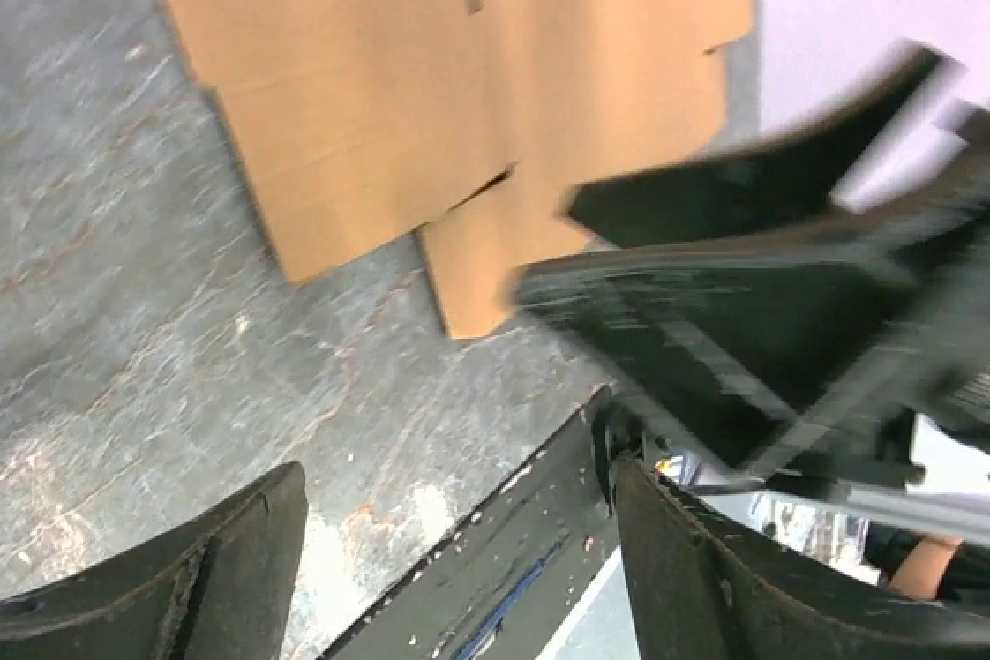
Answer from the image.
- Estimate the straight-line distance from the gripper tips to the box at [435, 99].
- 16.5 centimeters.
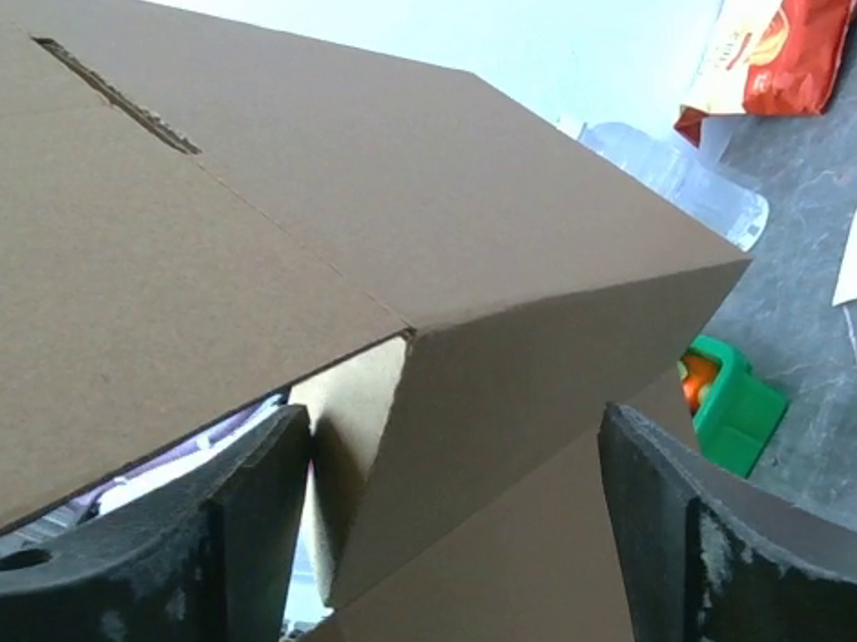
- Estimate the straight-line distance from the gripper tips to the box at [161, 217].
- 6.8 centimeters.
